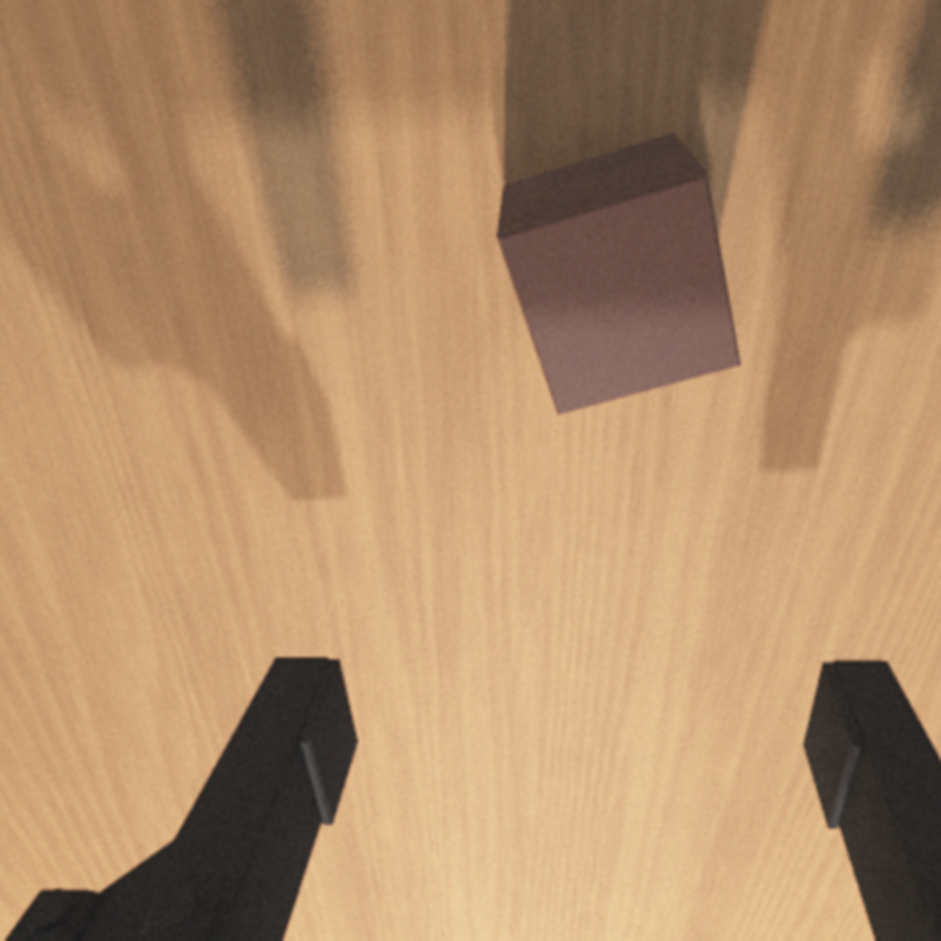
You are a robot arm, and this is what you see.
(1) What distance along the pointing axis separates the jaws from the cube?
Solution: 0.9 centimeters
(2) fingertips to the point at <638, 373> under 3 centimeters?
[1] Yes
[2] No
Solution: [2]
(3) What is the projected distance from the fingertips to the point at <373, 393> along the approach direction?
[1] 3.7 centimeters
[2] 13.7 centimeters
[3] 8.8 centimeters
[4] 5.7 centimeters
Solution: [1]
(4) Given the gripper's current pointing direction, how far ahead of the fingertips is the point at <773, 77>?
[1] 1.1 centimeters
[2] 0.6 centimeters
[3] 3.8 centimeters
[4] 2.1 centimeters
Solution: [3]
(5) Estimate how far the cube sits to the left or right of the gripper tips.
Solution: right: 0.5 centimeters
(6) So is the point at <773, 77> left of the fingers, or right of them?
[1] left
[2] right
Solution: [2]
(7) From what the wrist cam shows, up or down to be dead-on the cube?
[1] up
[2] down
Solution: [1]
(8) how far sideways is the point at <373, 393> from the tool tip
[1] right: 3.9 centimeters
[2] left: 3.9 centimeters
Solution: [2]
